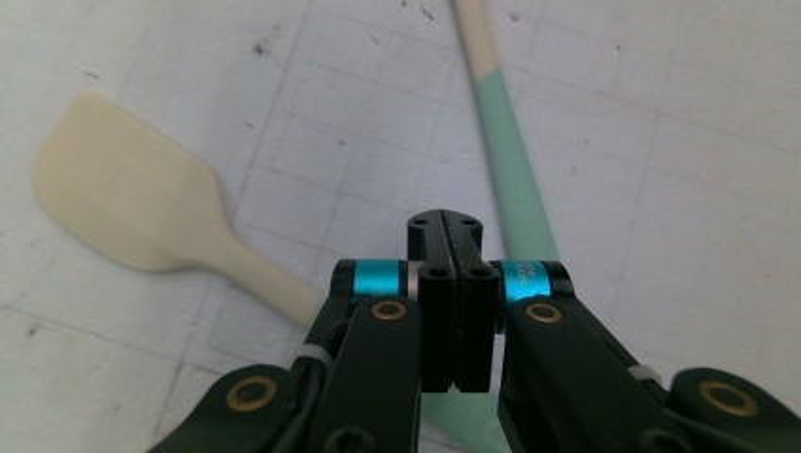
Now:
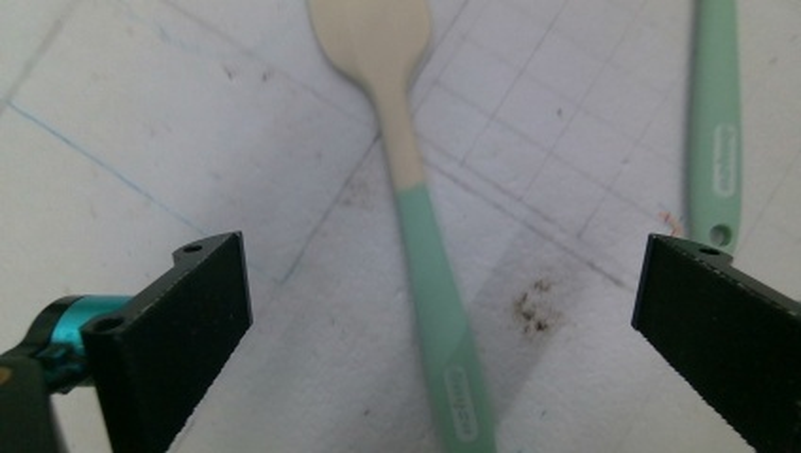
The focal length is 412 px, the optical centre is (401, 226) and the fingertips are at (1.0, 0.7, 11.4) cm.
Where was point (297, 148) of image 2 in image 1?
[88, 404]
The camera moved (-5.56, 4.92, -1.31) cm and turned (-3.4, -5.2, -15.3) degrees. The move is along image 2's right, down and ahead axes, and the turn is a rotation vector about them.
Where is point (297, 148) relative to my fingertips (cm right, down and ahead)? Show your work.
Match in image 1: (88, 404)
Lens distortion: small
Without the rotation = (88, 404) rotated by (3.4, 5.2, 15.3) degrees = (119, 289)
Shift in x = 119 - 297 = -178 px
Pixels from centre = 119 - 401 = -282 px
Depth = (focal length · move right - pixels from centre · move ahead) / shift = (412 · (-5.56) - (-282) · (-1.31)) / (-178) = (-2290.72 - 369.42) / (-178) = -2660.14 / (-178) = 14.9 cm
Right of the camera = (x - centre x) · depth / focal length = (297 - 401) · 14.9 / 412 = -3.8 cm
Down from the camera = (y - centre y) · depth / focal length = (148 - 226) · 14.9 / 412 = -2.8 cm
Offset = (right, down, depth) - fingertips = (-3.8, -2.8, 14.9) - (1.0, 0.7, 11.4) = (-4.8, -3.5, 3.5) cm
Between the fingers? no
